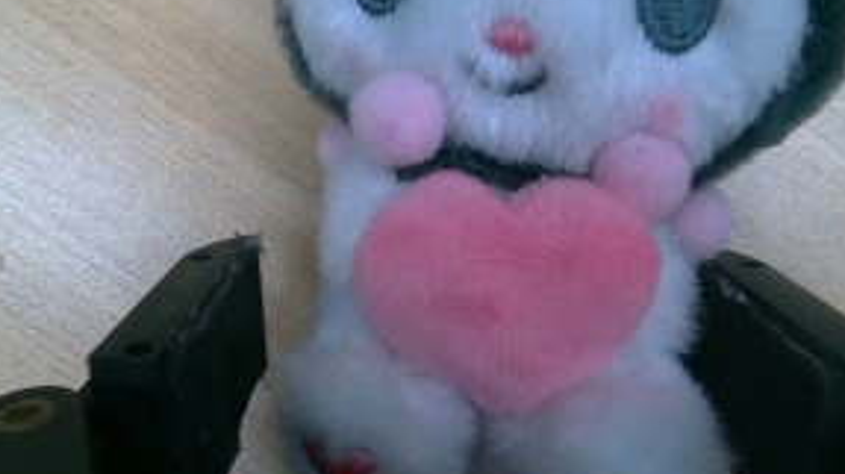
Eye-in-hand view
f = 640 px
Operator: Facing the lens head-on, would the plush toy be off to your right or left?
(a) right
(b) left
Robot: (b) left
Operator: Should someone behind the camera, looking the same way, grab the plush toy with their left or right hand to avoid reaching across their body?
(a) right
(b) left
Robot: (a) right
Operator: With y measured downward from the top of the image, whose center has the lower y number, the plush toy or the pink felt heart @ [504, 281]?
(a) the plush toy
(b) the pink felt heart
Robot: (a) the plush toy
